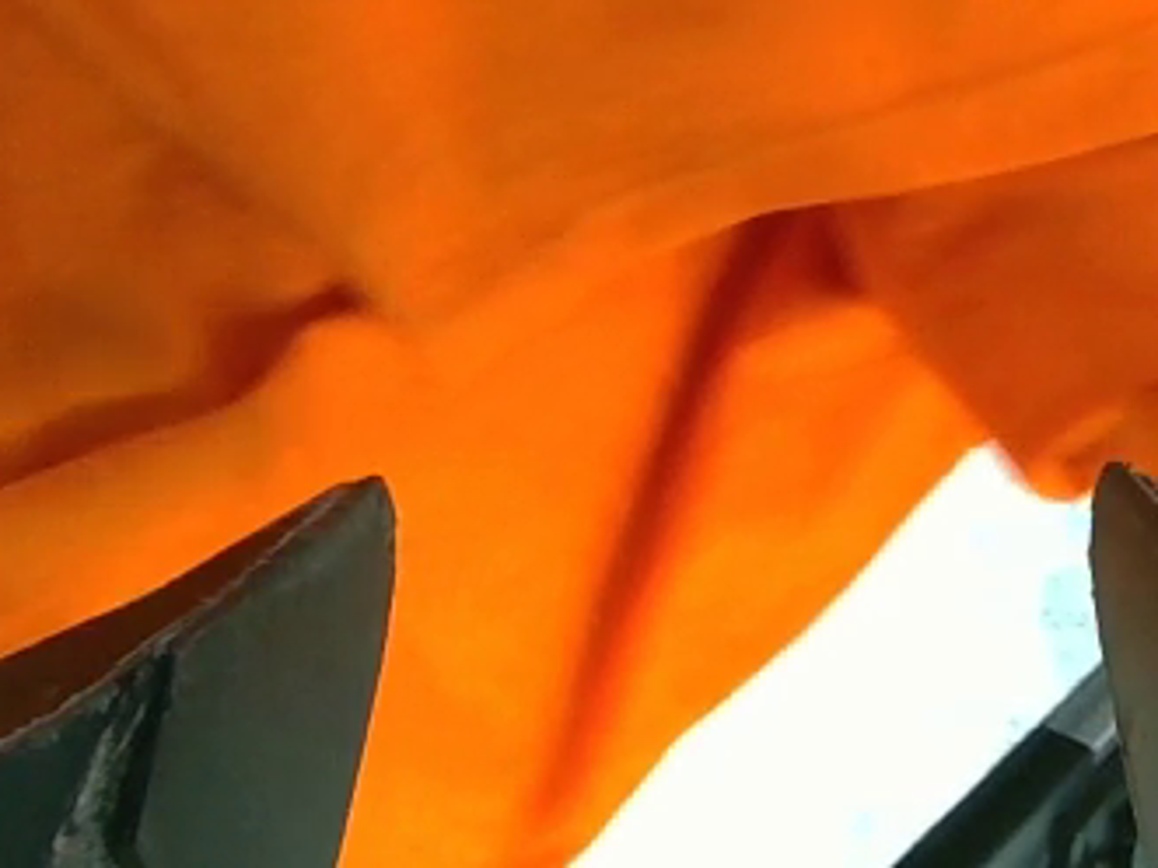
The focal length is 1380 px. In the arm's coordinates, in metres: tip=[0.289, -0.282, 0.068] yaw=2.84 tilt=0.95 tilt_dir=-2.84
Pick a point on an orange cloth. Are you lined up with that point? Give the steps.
Orange cloth: at (666, 26)
Spot straight below the gripper: (449, 389)
Gap right in the image ≈ 0.013 m
Gap up in the image ≈ 0.048 m
Image right, in the arm's axes = (cos(yaw), sin(yaw)) = (cos(2.84), sin(2.84)) = (-0.955, 0.297)
Image up, in the arm's axes = (-sin(yaw), cos(yaw)) = (-0.297, -0.955)
Move = gap right × image right + gap up × image up = 0.013 × (-0.955, 0.297) + 0.048 × (-0.297, -0.955) = (-0.027, -0.042) m
Target = tip + move = (0.289, -0.282) + (-0.027, -0.042) = (0.262, -0.324) m
Distance to move = √((-0.027)² + (-0.042)²) = 0.050 m
Lined up (within 0.02 m)? 0.050 ≥ 0.02, so no
